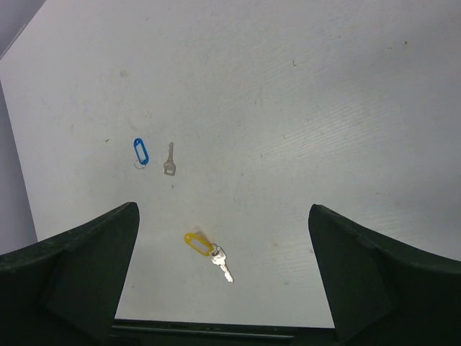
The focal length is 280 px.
Question: In centimeters, what is the displacement from the camera's optical center to the key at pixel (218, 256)? Use the axes x right, y up, z forward.
Answer: -1.5, -12.3, 41.4

Question: camera frame (x right, y up, z forward): where is the yellow tag relative to the fingertip point, in centimeters?
Answer: -4.5, -9.0, 28.5

